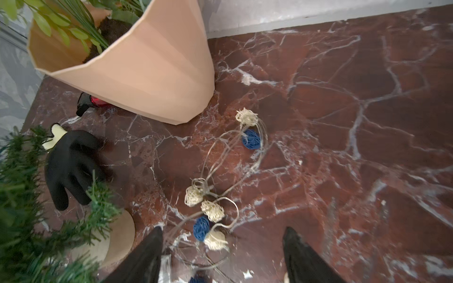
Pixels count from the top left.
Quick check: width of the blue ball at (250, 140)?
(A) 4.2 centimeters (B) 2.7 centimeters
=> (B)
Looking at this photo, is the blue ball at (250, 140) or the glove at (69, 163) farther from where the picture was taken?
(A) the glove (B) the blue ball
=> (A)
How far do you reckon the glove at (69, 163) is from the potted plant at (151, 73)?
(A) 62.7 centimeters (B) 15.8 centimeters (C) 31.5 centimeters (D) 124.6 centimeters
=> (C)
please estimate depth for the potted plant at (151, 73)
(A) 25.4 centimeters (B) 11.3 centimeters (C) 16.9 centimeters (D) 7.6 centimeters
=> (C)
